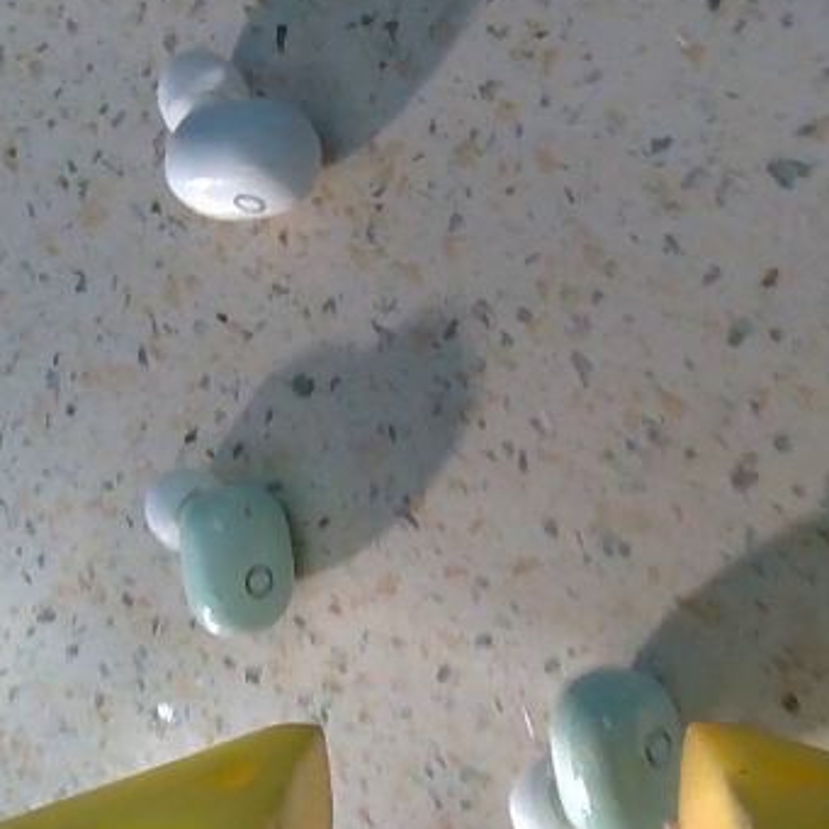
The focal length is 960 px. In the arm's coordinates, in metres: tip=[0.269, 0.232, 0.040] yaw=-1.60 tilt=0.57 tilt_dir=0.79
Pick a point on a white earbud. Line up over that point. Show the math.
White earbud: pixel (246, 154)
Where the gripper would land: (581, 697)
Offset right in the picture ≈ -0.042 m
Offset up in the picture ≈ 0.066 m
Picture right, in the arm's axes = (cos(yaw), sin(yaw)) = (cos(-1.60), sin(-1.60)) = (-0.029, -1.000)
Picture up, in the arm's axes = (-sin(yaw), cos(yaw)) = (1.000, -0.029)
Move = offset right · picture right + offset up · picture up = -0.042 · (-0.029, -1.000) + 0.066 · (1.000, -0.029) = (0.067, 0.040) m
Target = tip + move = (0.269, 0.232) + (0.067, 0.040) = (0.336, 0.272) m
Length of the move = √(0.067² + 0.040²) = 0.078 m
Already lined up (within 0.02 m)? 0.078 ≥ 0.02, so no
